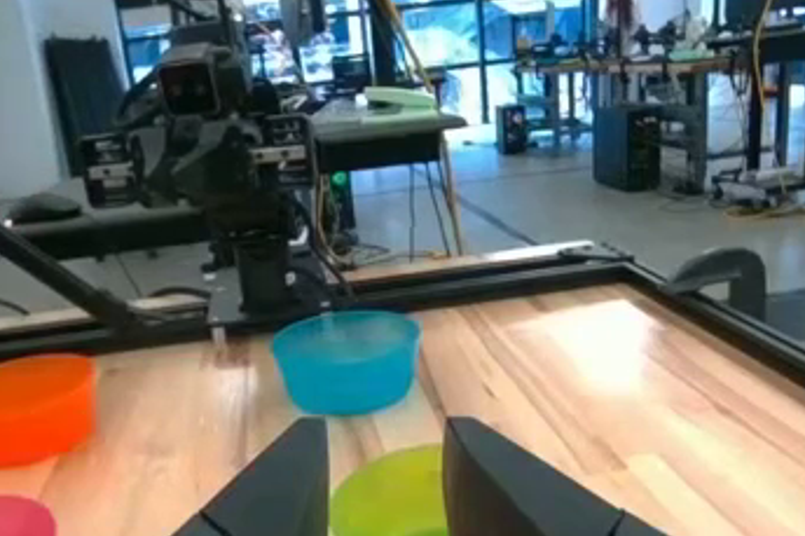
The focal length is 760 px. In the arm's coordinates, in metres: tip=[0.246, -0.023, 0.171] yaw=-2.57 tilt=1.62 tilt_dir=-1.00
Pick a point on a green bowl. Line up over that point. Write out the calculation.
Green bowl: pixel (389, 525)
Where the gripper would land: below the picture
Offset right in the picture ≈ 0.005 m
Offset up in the picture ≈ 0.263 m
Picture right, in the arm's axes = (cos(yaw), sin(yaw)) = (cos(-2.57), sin(-2.57)) = (-0.841, -0.541)
Picture up, in the arm's axes = (-sin(yaw), cos(yaw)) = (0.541, -0.841)
Move = offset right × picture right + offset up × picture up = 0.005 × (-0.841, -0.541) + 0.263 × (0.541, -0.841) = (0.138, -0.224) m
Goal = tip + move = (0.246, -0.023) + (0.138, -0.224) = (0.384, -0.247) m
Length of the move = √(0.138² + (-0.224)²) = 0.263 m
Lined up to begin with (within 0.02 m)? 0.263 ≥ 0.02, so no
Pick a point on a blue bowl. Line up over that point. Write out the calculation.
Blue bowl: pixel (359, 373)
Where the gripper would land: below the picture
Offset right in the picture ≈ -0.004 m
Offset up in the picture ≈ 0.417 m
Picture right, in the arm's axes = (cos(yaw), sin(yaw)) = (cos(-2.57), sin(-2.57)) = (-0.841, -0.541)
Picture up, in the arm's axes = (-sin(yaw), cos(yaw)) = (0.541, -0.841)
Move = offset right × picture right + offset up × picture up = -0.004 × (-0.841, -0.541) + 0.417 × (0.541, -0.841) = (0.229, -0.349) m
Goal = tip + move = (0.246, -0.023) + (0.229, -0.349) = (0.475, -0.372) m
Length of the move = √(0.229² + (-0.349)²) = 0.417 m
Lined up to begin with (within 0.02 m)? 0.417 ≥ 0.02, so no
